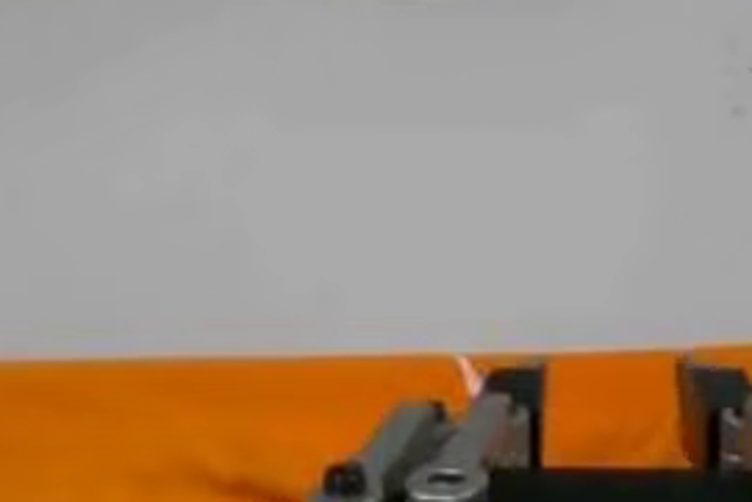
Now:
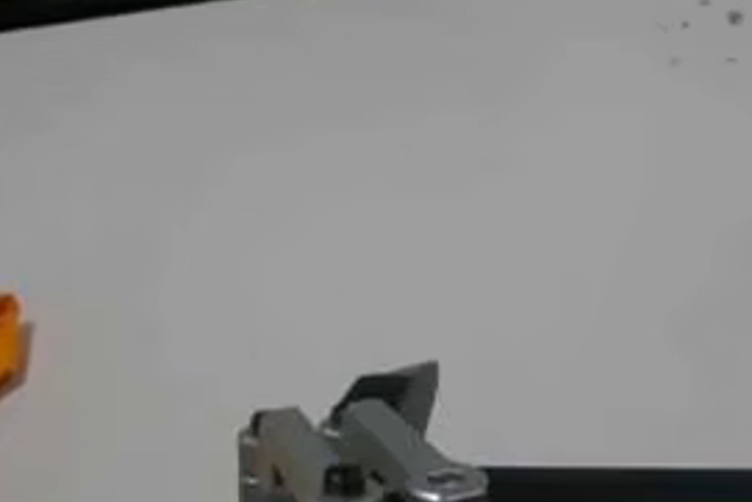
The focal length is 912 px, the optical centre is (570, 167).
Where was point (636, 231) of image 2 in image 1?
[674, 295]
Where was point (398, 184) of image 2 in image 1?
[451, 206]
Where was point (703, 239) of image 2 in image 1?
[737, 316]
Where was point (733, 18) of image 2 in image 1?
out of view
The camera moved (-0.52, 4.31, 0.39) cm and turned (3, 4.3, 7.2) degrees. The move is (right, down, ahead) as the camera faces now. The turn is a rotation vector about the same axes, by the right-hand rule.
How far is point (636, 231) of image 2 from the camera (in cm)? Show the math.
Same point in image 1: (674, 295)
Lens distortion: small
Corrected for the turn = (674, 295) rotated by (-3, -4.3, -7.2) degrees = (624, 333)
Parallax in y = 333 - 231 = 102 px
Pixels from centre = 333 - 167 = 166 px
Depth = (focal length × move down - pixels from centre × move ahead) / parallax = (912 × 4.31 - 166 × 0.39) / 102 = (3930.72 - 64.74) / 102 = 3865.98 / 102 = 37.9 cm
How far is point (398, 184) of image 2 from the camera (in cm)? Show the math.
Same point in image 1: (451, 206)
Lens distortion: small
Corrected for the turn = (451, 206) rotated by (-3, -4.3, -7.2) degrees = (389, 274)
Parallax in y = 274 - 184 = 90 px
Pixels from centre = 274 - 167 = 107 px
Depth = (focal length × move down - pixels from centre × move ahead) / parallax = (912 × 4.31 - 107 × 0.39) / 90 = (3930.72 - 41.73) / 90 = 3888.99 / 90 = 43.2 cm
